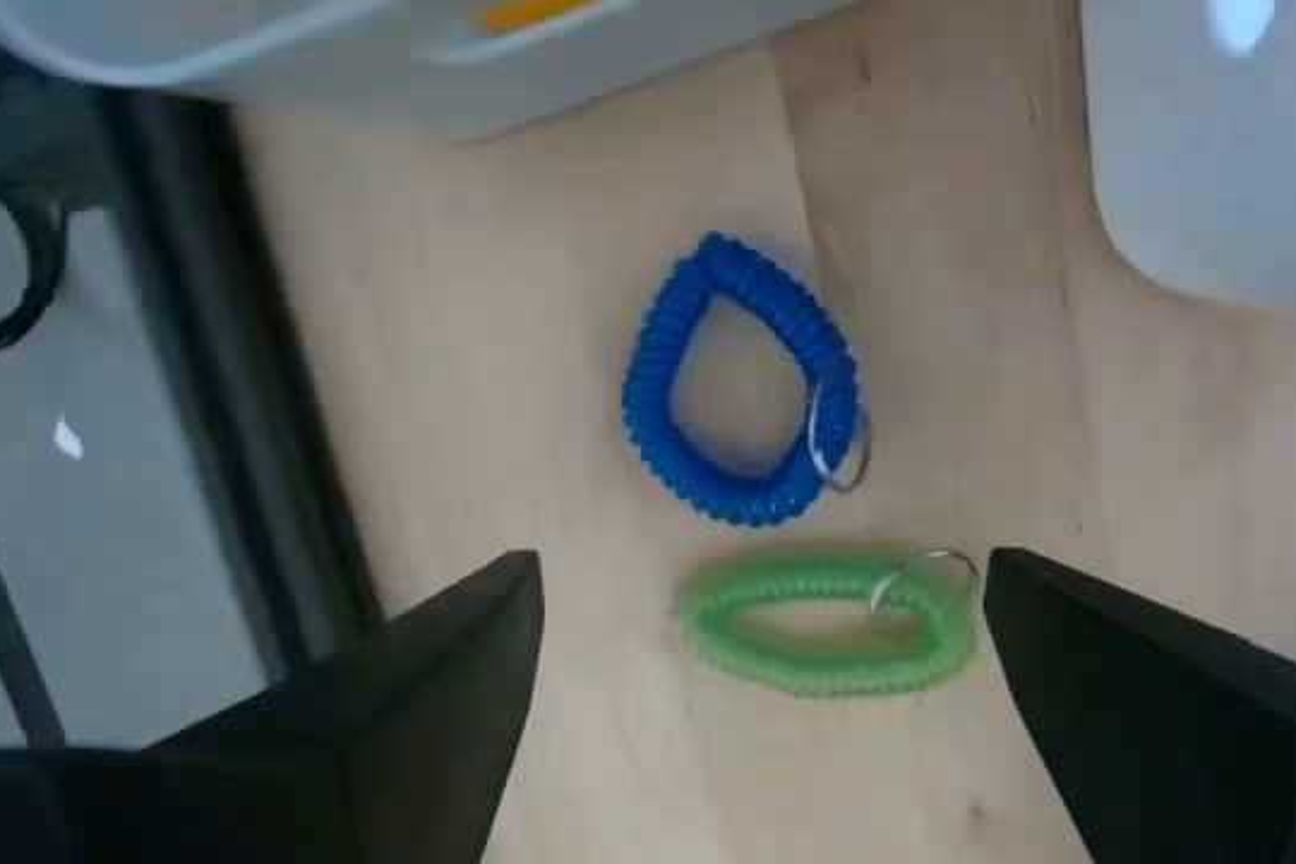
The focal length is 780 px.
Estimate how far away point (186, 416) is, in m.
0.160
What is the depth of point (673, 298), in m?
0.151
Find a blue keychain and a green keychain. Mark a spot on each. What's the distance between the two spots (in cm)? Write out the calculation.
Blue keychain: pixel (738, 414), depth ≈ 15.7 cm
Green keychain: pixel (826, 627), depth ≈ 16.0 cm
Offset in the image plane ≈ 4.8 cm
Depth offset = 16.0 - 15.7 = 0.3 cm
Total distance = sqrt(offset in the image plane^2 + depth offset^2) = sqrt(4.8^2 + 0.3^2) = 4.8 cm
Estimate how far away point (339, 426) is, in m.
0.168
